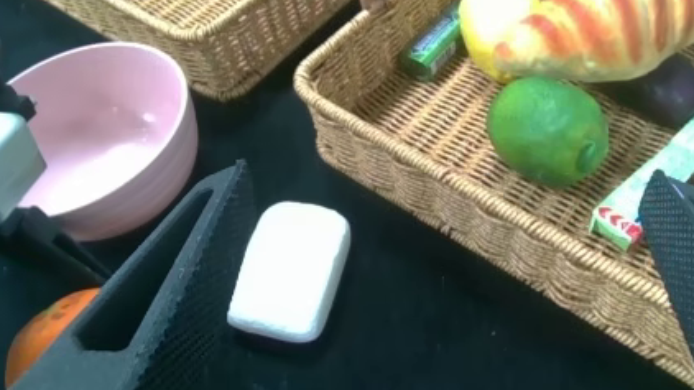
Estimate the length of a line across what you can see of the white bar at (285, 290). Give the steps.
Real span ≈ 8.8 cm
Opposite edges: (271, 338), (311, 204)
Span in the image = sqrt((311 - 271)^2 + (338 - 204)^2) = 140 px
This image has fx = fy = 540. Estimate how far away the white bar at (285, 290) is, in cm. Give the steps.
Depth = focal length * real span / span in the image = 540 * 8.8 / 140 = 33.9 cm
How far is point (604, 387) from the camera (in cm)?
29.4
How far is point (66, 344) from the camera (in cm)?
7.9
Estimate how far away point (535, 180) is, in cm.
33.2
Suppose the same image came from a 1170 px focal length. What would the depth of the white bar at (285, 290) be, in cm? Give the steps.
Depth = focal length * real span / span in the image = 1170 * 8.8 / 140 = 73.5 cm
